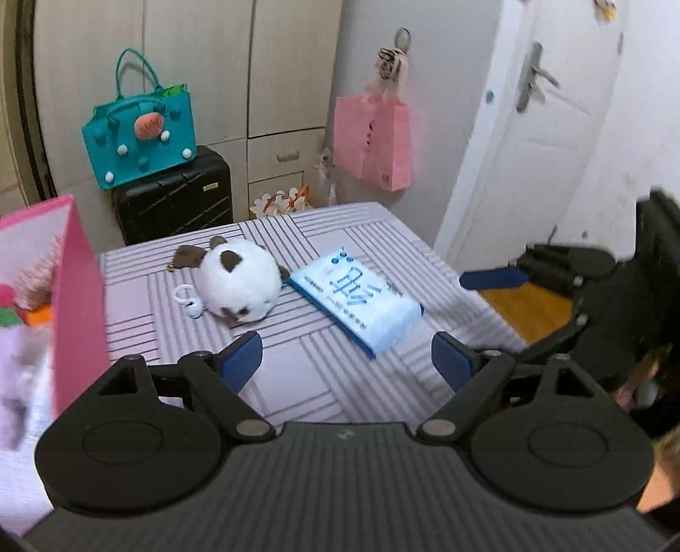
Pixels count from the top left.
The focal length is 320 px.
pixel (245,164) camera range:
1099 mm
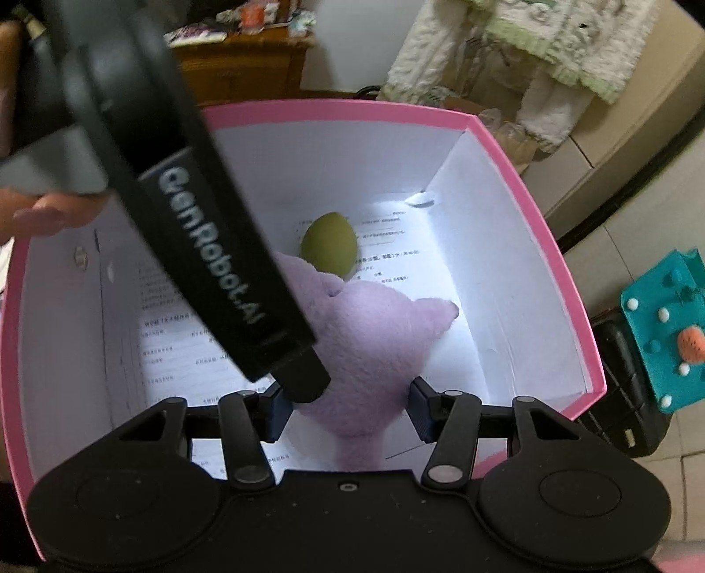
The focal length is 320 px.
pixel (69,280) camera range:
144 mm
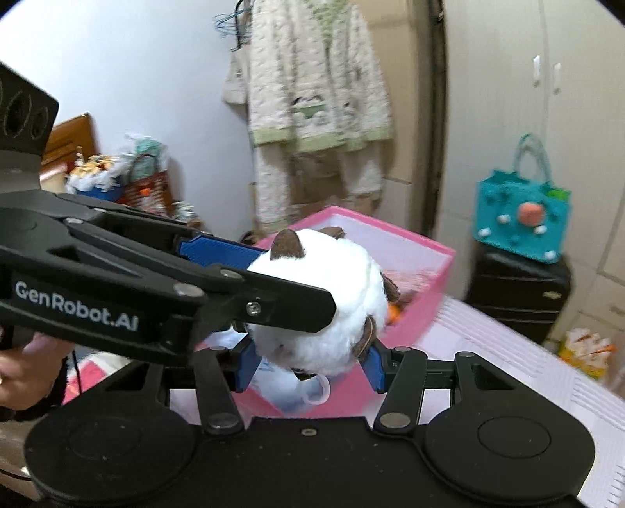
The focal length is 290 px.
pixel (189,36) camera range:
932 mm
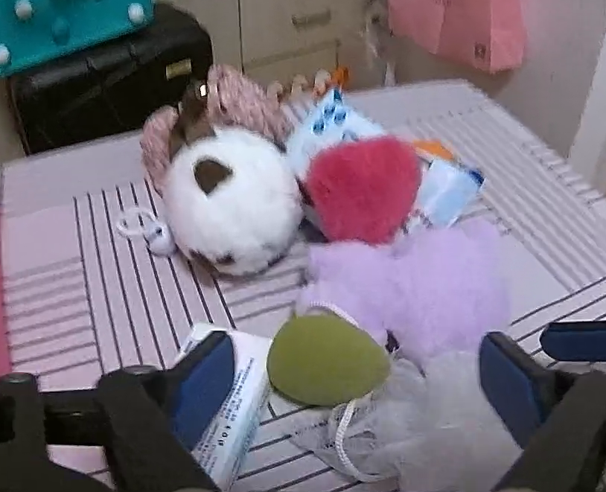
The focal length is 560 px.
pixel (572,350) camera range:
204 mm
